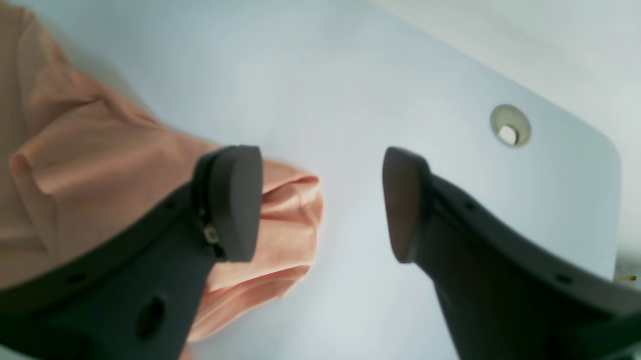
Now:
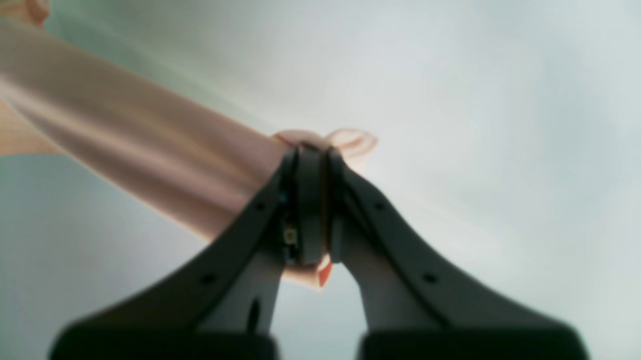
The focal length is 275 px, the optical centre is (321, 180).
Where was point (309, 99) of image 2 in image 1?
out of view
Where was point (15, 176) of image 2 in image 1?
out of view
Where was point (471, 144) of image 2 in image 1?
out of view
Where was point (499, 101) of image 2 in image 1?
out of view
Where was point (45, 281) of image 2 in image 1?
out of view
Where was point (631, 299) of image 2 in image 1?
out of view
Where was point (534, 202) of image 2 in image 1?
out of view
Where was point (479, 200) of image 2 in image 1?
out of view
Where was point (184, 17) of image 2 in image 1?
out of view
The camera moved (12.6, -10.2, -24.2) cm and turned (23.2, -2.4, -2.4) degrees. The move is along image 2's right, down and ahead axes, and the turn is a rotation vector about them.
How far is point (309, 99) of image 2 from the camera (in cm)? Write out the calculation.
Match in image 1: out of view, so can't triangulate
Depth ~ 65.4 cm
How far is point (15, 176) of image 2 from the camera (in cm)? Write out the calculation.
Match in image 1: out of view, so can't triangulate
Depth ~ 53.4 cm
